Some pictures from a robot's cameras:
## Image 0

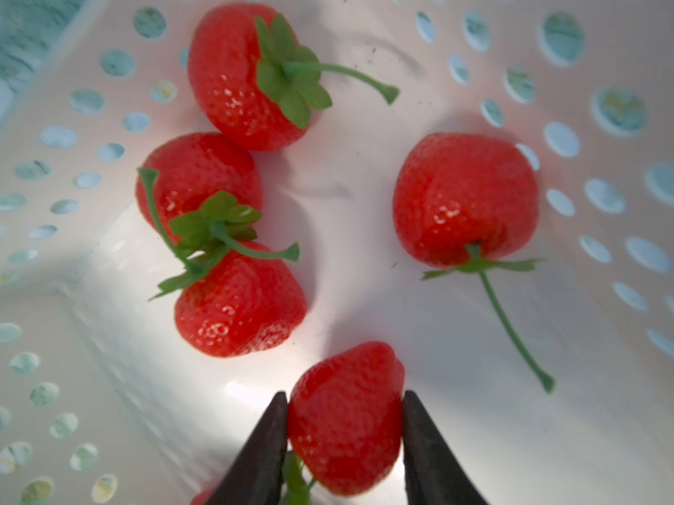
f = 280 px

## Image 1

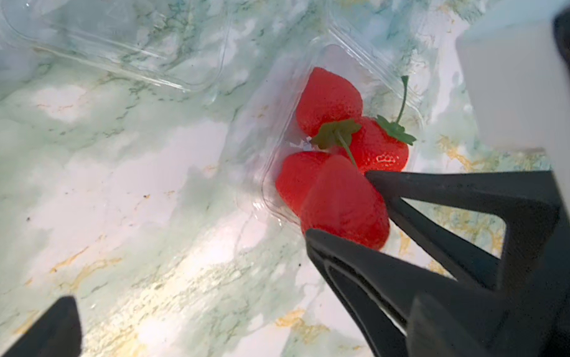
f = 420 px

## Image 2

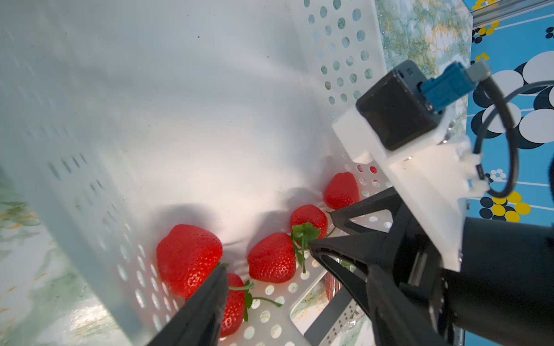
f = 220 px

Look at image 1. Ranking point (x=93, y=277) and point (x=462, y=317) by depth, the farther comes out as point (x=93, y=277).
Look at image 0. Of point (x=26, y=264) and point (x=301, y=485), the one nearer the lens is point (x=301, y=485).
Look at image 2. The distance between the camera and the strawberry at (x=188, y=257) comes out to 15.9 cm.
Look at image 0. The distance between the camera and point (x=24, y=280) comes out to 13.1 cm.
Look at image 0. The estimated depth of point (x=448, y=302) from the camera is 10.8 cm.
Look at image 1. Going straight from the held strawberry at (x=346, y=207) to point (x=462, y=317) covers 6.8 cm.
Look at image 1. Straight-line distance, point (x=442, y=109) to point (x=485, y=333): 24.0 cm.
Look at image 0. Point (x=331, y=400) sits 8.1 cm from the camera.
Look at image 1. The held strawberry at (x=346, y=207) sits 19.5 cm from the camera.
